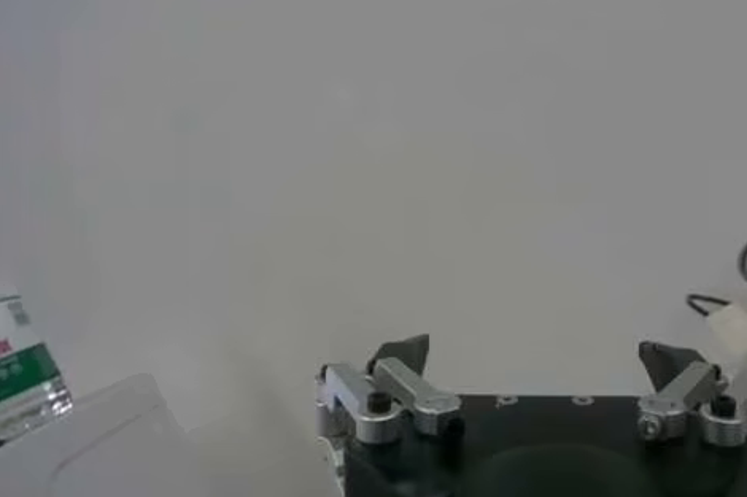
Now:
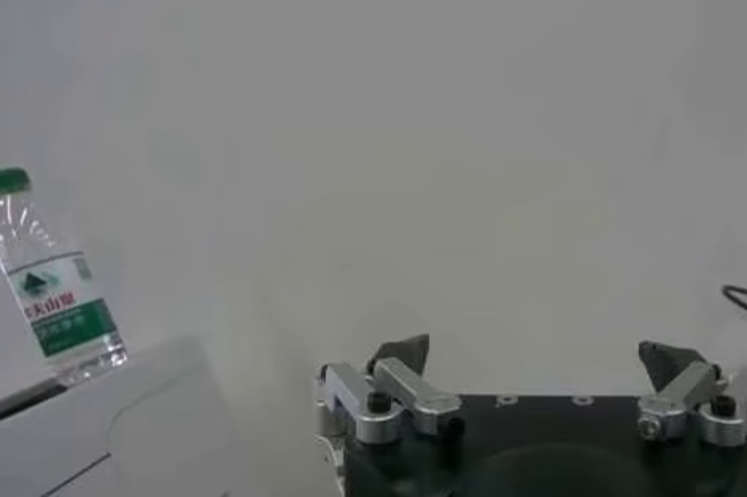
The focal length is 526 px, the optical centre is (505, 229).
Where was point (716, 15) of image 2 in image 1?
[668, 26]
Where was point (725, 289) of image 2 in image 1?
[690, 298]
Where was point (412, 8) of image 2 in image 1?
[363, 26]
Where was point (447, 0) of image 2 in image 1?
[399, 18]
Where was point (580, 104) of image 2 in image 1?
[538, 118]
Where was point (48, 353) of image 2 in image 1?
out of view
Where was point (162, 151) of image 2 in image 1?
[108, 181]
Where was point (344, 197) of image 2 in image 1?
[301, 221]
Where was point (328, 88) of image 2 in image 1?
[280, 110]
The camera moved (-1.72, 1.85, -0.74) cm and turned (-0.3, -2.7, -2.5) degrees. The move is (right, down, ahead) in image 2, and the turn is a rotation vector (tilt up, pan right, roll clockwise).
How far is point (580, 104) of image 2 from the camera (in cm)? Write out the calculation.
In image 1: (538, 118)
Lens distortion: small
Without the rotation = (538, 118) rotated by (0.3, 2.7, 2.5) degrees = (568, 117)
Shift in y = 117 - 104 = 13 px
Pixels from centre = 117 - 229 = -112 px
Depth = (focal length × move down - pixels from centre × move ahead) / shift = (526 × 1.85 - (-112) × (-0.74)) / 13 = (973.1 - 82.88) / 13 = 890.22 / 13 = 68.5 cm
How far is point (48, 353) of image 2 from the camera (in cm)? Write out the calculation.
In image 1: out of view, so can't triangulate
Depth by eye ≈ 50.9 cm
